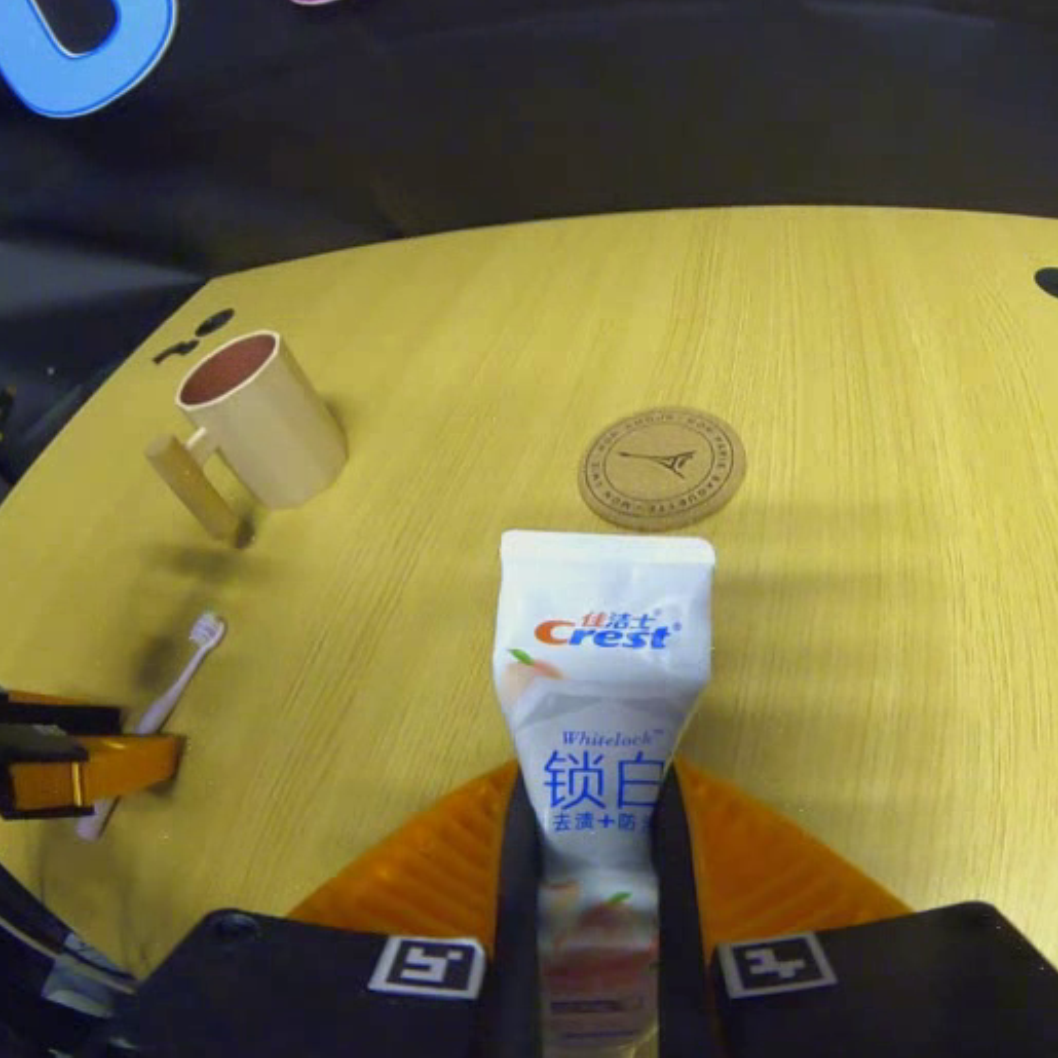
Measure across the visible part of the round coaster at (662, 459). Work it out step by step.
Physical span ≈ 8.9 cm
Edge pixels: (580, 484), (741, 452)
Span in the image = sqrt((741 - 580)^2 + (484 - 452)^2) = 164 px
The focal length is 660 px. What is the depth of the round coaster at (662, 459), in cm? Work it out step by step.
Depth = focal length * physical span / span in the image = 660 * 8.9 / 164 = 35.8 cm
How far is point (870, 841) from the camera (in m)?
0.19
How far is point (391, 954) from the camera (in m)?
0.06
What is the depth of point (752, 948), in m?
0.07
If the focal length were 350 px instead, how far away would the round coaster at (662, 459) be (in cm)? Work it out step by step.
Depth = focal length * physical span / span in the image = 350 * 8.9 / 164 = 19.0 cm
